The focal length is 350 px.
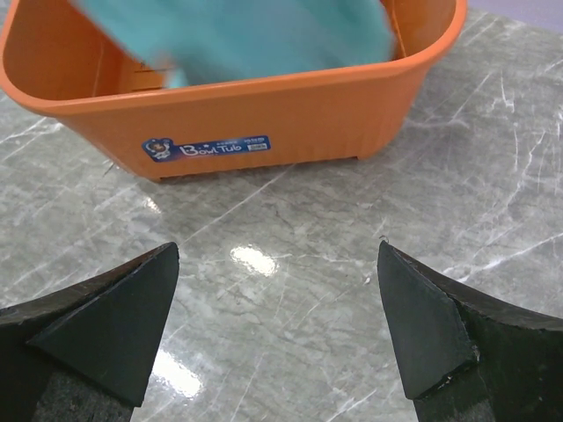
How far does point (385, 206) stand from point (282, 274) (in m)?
0.135

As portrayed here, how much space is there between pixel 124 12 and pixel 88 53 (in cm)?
18.8

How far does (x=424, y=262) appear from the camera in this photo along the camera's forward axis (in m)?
0.355

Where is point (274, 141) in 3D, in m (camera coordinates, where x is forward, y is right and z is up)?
(0.331, -0.013, 0.065)

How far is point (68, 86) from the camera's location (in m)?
0.349

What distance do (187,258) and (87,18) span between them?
0.984 feet

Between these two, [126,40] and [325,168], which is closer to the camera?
[126,40]

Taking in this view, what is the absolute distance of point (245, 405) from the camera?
1.043 ft

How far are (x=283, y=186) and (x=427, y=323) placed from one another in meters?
0.315

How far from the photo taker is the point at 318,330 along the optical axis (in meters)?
0.338

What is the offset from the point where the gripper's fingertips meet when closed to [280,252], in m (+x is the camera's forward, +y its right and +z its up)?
(0.222, -0.003, -0.028)

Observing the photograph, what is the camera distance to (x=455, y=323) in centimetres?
7.9

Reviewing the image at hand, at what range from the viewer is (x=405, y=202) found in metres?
0.382

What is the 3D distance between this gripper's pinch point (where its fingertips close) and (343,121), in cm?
19.3

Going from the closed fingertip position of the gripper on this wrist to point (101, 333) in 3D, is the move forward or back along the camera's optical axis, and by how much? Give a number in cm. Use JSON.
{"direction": "back", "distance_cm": 5.9}

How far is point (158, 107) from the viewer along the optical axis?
0.267 meters

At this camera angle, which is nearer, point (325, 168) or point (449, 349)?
point (449, 349)

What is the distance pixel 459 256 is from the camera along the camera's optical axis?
35.4 cm

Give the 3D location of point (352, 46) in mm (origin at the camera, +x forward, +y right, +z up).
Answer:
(378, 70, 179)

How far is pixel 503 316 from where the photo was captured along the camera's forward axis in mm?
73

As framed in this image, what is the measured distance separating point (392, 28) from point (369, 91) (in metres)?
0.189

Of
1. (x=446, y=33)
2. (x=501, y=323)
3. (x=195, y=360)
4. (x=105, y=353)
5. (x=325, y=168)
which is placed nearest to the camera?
(x=501, y=323)

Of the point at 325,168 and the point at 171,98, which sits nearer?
the point at 171,98

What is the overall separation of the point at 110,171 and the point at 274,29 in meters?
0.266

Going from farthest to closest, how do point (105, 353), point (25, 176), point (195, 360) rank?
point (25, 176)
point (195, 360)
point (105, 353)

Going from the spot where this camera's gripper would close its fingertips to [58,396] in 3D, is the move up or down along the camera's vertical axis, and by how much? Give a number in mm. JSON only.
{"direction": "down", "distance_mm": 22}

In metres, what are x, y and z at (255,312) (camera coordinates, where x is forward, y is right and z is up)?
(0.349, -0.033, -0.104)
